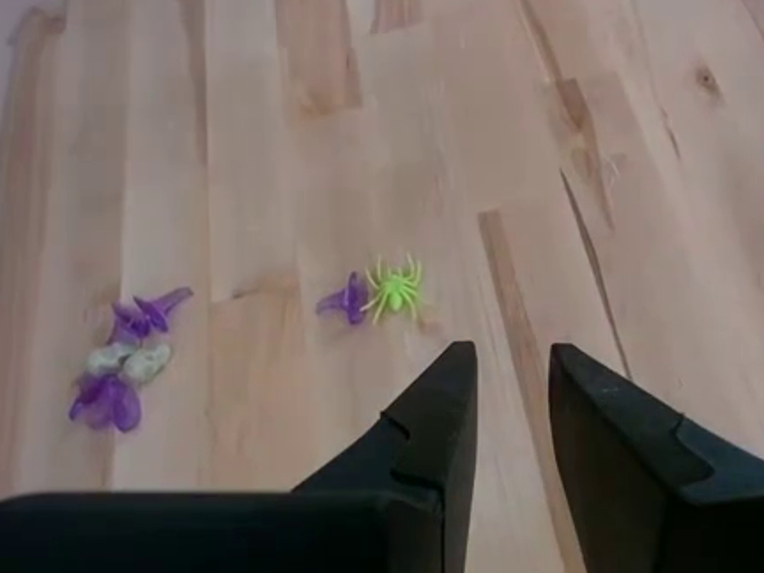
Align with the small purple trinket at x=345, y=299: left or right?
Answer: left
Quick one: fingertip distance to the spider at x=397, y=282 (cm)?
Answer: 15.8cm
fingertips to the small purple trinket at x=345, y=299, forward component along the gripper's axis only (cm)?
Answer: 14.3cm
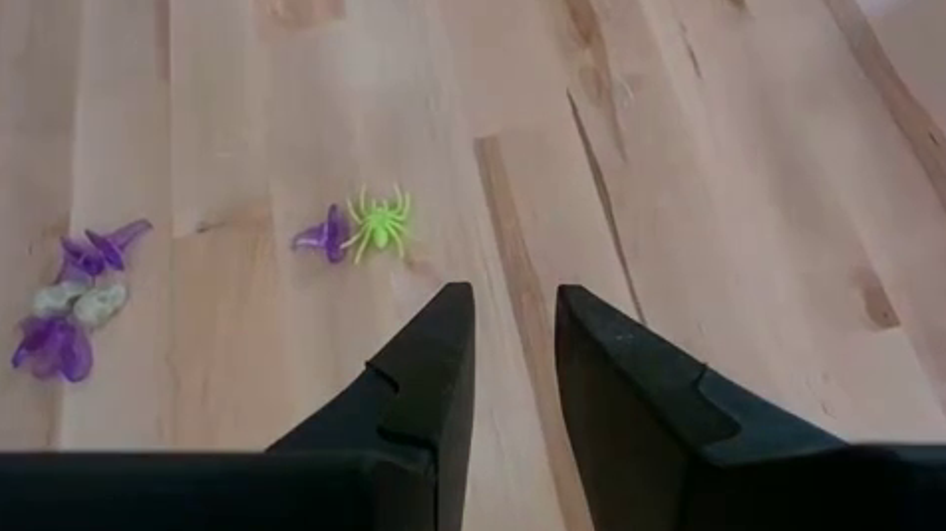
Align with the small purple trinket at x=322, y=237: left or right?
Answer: left
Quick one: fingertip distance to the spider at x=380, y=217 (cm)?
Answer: 15.8cm
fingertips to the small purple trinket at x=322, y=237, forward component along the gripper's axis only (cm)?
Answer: 14.3cm
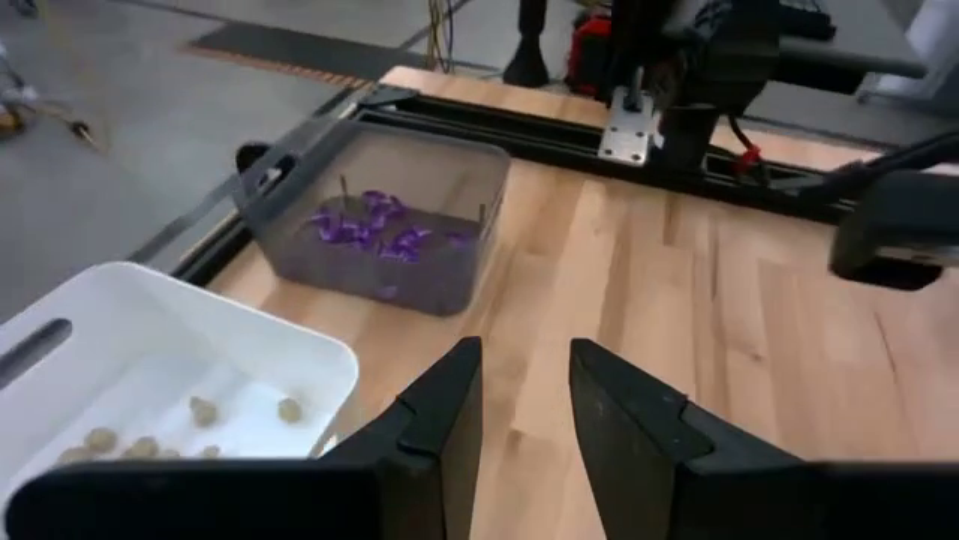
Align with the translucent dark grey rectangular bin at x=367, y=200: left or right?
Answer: left
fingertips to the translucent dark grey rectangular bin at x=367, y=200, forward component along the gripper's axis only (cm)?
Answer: 37.3cm
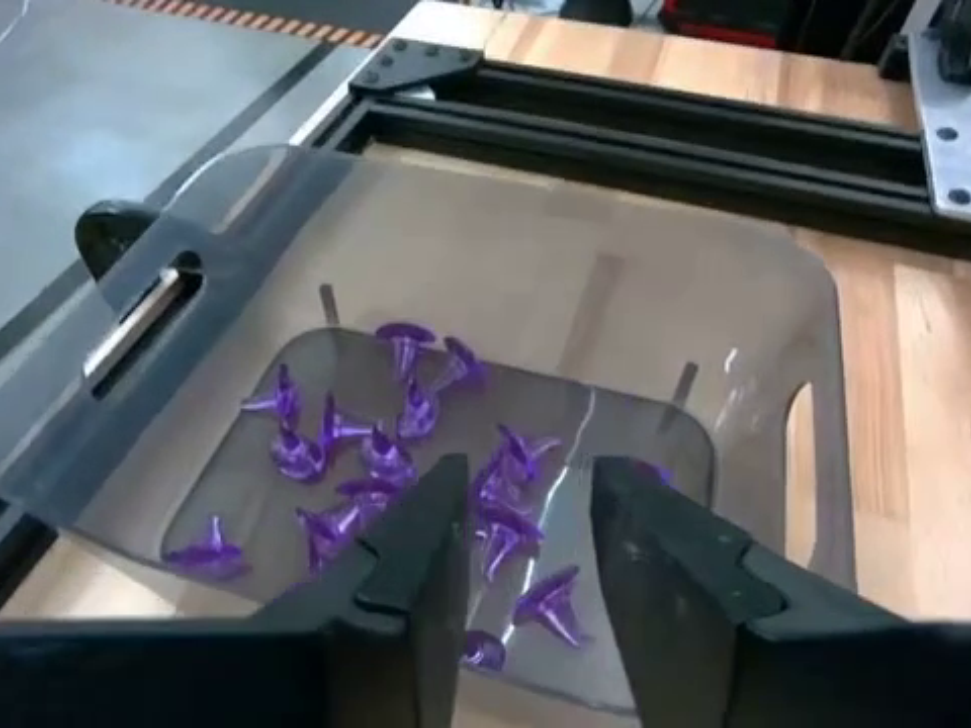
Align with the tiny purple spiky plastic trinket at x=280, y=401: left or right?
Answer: left
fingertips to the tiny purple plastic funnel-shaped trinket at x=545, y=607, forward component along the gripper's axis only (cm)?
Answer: 6.8cm
